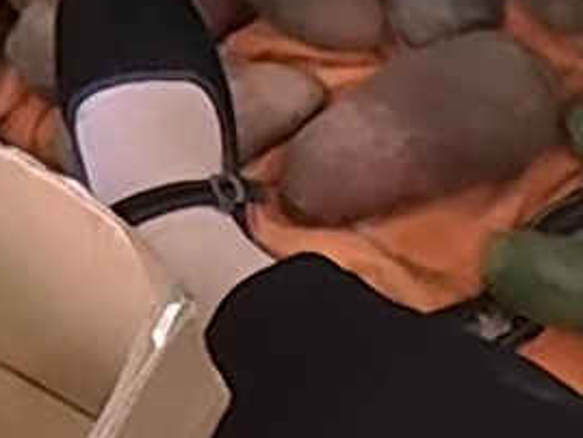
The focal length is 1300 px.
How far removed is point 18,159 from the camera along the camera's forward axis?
0.374 meters

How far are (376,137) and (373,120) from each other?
0.033 ft

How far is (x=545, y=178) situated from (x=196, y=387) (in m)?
0.430

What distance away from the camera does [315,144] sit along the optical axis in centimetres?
74.5

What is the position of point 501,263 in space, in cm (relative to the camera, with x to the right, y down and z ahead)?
(11.7, 2.5, 72.3)

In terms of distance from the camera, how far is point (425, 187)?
75.8cm

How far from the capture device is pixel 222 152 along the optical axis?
2.232 feet

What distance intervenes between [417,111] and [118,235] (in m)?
0.391

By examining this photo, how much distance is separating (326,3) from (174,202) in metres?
0.194

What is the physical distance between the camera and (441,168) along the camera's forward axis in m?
0.752

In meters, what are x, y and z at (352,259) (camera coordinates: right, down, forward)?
(0.035, 0.023, 0.758)

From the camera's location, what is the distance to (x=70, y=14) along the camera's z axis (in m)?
0.672

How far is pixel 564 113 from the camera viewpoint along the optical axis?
0.771m

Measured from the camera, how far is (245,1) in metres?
0.785

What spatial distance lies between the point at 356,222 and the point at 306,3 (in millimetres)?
133

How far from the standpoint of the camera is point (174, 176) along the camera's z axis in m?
0.663

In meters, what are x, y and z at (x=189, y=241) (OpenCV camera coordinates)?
(-0.049, 0.011, 0.622)

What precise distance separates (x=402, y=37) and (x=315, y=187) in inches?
5.23
